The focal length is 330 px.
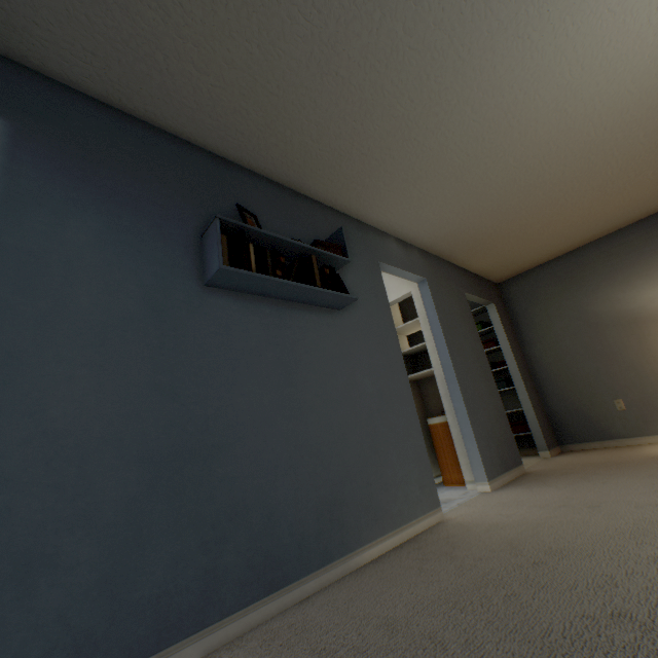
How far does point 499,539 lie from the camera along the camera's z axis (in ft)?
5.77

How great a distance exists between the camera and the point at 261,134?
2053mm

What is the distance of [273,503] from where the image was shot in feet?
5.11

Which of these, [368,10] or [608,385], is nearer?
[368,10]

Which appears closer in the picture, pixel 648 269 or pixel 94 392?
pixel 94 392

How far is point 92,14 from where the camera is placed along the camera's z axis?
1397 mm

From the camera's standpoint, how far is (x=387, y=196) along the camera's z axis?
280 centimetres

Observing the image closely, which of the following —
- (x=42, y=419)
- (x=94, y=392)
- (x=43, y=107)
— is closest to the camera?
(x=42, y=419)

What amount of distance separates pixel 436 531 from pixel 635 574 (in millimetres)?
1063

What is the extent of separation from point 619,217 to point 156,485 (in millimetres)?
5174

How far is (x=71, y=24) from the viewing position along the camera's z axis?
4.64ft

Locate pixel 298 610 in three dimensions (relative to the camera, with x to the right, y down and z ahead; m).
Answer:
(-0.13, 1.19, 1.39)

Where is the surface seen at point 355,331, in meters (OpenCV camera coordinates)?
(0.19, 0.02, 2.42)

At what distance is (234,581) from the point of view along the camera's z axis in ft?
4.38

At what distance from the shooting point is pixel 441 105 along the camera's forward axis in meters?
2.08

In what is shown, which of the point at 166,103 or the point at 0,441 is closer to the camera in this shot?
the point at 0,441

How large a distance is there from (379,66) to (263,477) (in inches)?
88.0

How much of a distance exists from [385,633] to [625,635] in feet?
2.26

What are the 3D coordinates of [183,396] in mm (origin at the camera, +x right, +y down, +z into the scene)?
(-646, 299, 1462)

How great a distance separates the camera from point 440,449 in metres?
3.54

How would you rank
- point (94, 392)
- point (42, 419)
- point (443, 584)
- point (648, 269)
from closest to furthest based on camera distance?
1. point (42, 419)
2. point (94, 392)
3. point (443, 584)
4. point (648, 269)

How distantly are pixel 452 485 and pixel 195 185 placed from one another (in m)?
3.53

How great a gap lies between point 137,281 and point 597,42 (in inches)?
111
